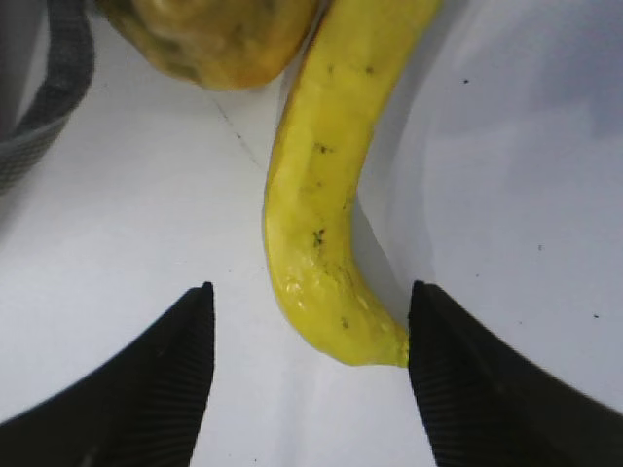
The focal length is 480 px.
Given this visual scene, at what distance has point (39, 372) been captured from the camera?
9.87 inches

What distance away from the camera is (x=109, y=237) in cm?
22.8

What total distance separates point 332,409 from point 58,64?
0.673 ft

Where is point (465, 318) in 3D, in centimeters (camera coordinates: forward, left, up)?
(9.8, -3.1, -2.1)

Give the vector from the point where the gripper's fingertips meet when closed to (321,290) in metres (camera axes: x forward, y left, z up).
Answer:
(0.069, -0.004, -0.004)

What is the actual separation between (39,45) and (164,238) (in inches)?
3.84

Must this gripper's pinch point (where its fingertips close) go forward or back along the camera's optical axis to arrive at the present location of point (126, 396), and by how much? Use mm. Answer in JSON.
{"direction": "back", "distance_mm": 48}

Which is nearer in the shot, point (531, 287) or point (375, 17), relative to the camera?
point (375, 17)

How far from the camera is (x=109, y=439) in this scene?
0.062m

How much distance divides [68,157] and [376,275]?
15.1cm

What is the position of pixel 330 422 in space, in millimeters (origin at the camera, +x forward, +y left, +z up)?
(247, -9, -106)

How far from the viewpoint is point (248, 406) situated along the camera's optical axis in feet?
0.812

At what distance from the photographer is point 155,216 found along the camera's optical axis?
0.224 metres

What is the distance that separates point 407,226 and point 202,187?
9.5 centimetres

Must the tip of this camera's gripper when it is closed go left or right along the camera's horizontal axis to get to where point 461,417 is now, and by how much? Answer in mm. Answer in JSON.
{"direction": "right", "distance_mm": 27}

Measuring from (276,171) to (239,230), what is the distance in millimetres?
51

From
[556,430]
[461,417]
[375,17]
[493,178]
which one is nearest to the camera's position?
[556,430]

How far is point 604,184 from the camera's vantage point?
206 millimetres

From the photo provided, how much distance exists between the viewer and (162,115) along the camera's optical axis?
0.212 metres

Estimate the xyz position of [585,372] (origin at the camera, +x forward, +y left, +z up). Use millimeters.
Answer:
(229, -129, -75)

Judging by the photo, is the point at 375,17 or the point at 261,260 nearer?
the point at 375,17

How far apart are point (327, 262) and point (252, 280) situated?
0.057 metres

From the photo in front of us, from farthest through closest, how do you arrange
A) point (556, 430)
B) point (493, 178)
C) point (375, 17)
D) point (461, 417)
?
1. point (493, 178)
2. point (375, 17)
3. point (461, 417)
4. point (556, 430)

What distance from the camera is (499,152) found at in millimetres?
206

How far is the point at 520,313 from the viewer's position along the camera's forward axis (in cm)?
22.4

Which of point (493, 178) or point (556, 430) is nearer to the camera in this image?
point (556, 430)

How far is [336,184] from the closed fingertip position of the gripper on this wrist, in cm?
6.9
